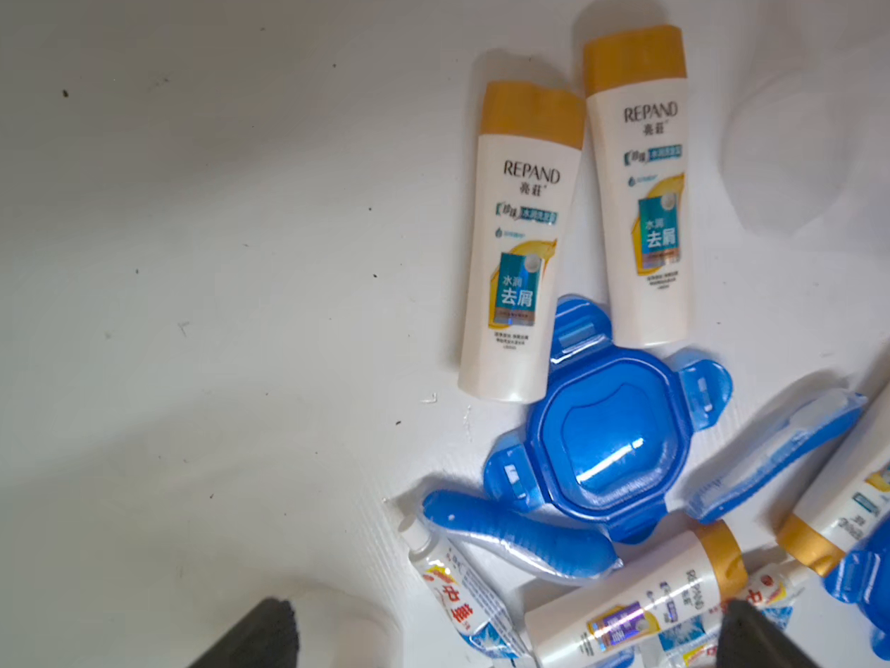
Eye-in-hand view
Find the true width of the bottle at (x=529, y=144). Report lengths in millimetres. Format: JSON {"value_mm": 35}
